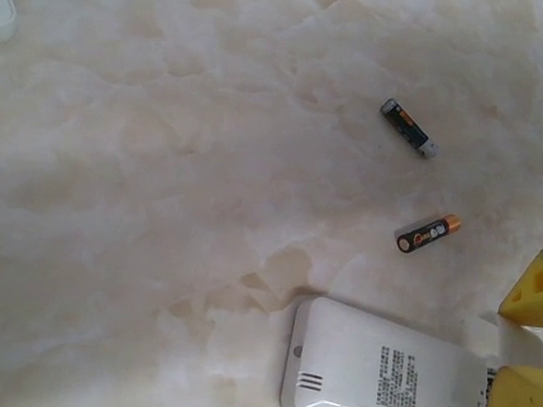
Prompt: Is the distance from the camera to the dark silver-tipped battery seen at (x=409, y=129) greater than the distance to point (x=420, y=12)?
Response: no

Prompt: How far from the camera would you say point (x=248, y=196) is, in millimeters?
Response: 246 mm

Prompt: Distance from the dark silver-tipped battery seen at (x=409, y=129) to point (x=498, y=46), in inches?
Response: 5.9 in

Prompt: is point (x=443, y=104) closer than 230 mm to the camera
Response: no

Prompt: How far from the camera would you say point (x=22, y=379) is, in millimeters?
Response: 174 mm

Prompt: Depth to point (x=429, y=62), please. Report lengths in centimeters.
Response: 35.0 cm

